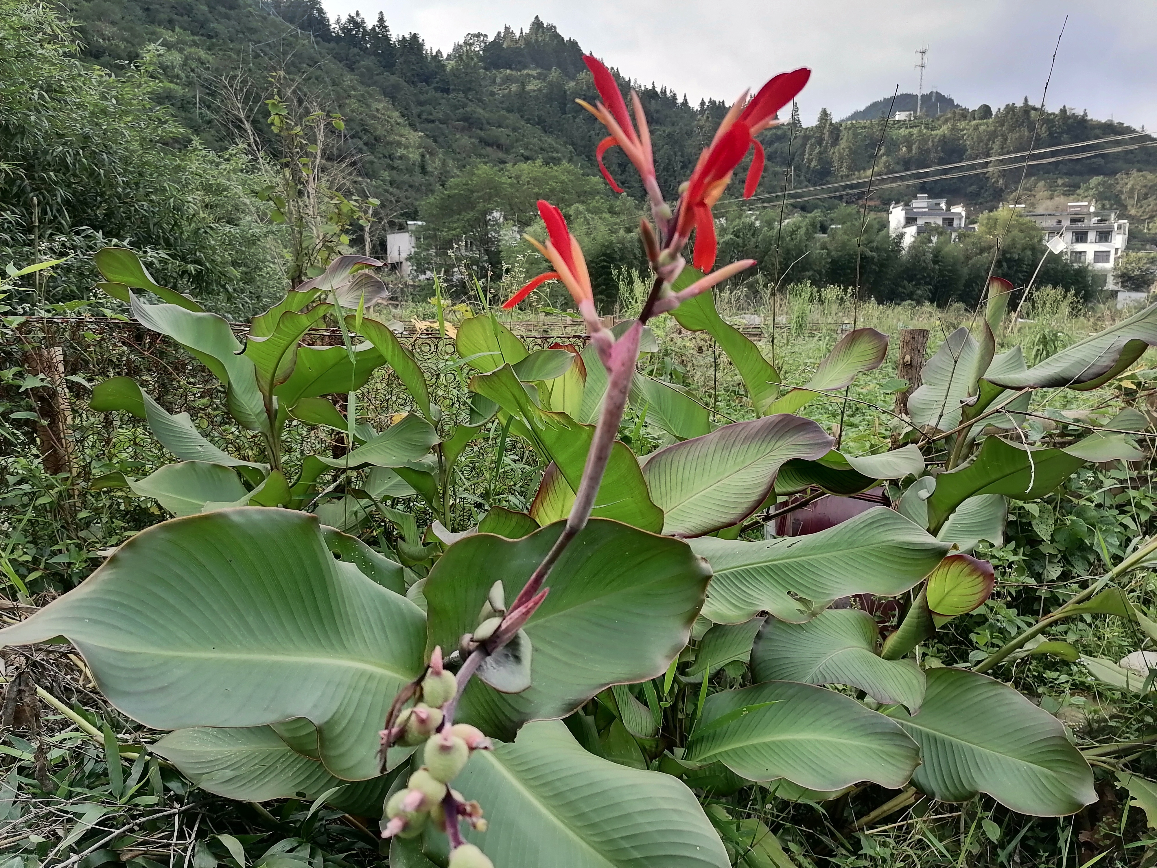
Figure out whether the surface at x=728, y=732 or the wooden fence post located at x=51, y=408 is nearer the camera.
surface at x=728, y=732
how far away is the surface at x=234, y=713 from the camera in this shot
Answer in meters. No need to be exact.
1.2
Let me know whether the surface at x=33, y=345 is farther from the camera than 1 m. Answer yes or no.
yes
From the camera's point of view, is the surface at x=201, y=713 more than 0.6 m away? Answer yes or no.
yes
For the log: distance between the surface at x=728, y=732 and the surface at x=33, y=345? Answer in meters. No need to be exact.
2.9
